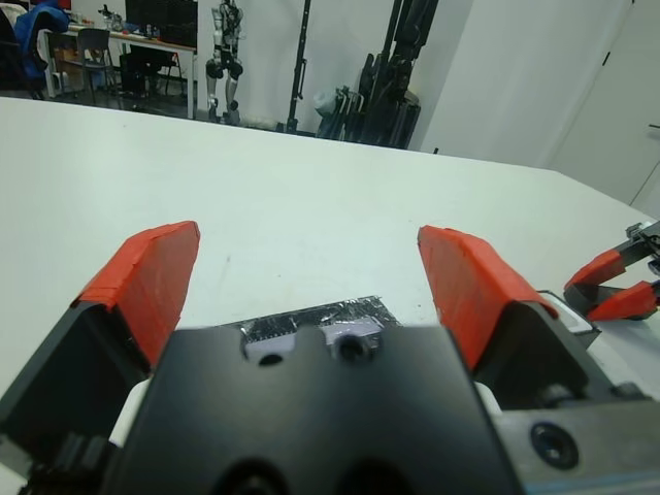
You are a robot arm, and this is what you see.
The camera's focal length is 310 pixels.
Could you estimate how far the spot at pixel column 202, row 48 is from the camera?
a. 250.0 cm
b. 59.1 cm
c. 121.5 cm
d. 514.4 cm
a
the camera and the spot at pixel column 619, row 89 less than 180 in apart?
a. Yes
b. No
a
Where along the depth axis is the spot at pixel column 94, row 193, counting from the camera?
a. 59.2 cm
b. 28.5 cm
b
